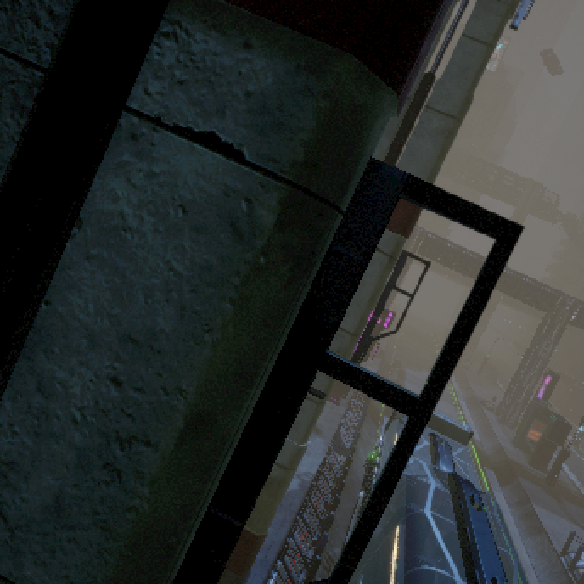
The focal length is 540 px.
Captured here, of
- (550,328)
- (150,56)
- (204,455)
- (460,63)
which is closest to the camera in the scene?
(150,56)

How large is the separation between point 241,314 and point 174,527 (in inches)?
39.3

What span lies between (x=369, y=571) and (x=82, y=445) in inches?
460

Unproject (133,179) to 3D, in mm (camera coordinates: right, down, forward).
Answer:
(-628, -456, 2210)

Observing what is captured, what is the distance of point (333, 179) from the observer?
7.17ft

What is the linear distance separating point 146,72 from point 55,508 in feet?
5.97

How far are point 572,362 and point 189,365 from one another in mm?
82705

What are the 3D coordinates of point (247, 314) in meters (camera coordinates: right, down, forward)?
(-0.17, 0.09, 2.19)

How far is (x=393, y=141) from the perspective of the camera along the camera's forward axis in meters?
12.1

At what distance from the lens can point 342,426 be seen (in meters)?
24.9

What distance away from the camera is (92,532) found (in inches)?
91.0

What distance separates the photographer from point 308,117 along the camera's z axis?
205cm

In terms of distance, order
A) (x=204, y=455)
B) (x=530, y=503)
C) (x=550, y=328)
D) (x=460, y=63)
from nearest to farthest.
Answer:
(x=204, y=455), (x=460, y=63), (x=530, y=503), (x=550, y=328)

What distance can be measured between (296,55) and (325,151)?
1.23 feet

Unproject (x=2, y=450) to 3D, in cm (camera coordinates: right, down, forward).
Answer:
(-121, 66, 239)

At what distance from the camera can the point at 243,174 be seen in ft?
6.92

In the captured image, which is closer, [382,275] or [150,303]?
[150,303]

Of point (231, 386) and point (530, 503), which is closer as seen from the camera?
point (231, 386)

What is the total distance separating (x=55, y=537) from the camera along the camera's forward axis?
2348 millimetres

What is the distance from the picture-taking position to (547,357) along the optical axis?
4398cm

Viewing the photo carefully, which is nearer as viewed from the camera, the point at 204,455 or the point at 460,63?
the point at 204,455

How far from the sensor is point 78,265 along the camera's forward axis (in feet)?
7.47

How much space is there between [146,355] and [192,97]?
104 cm
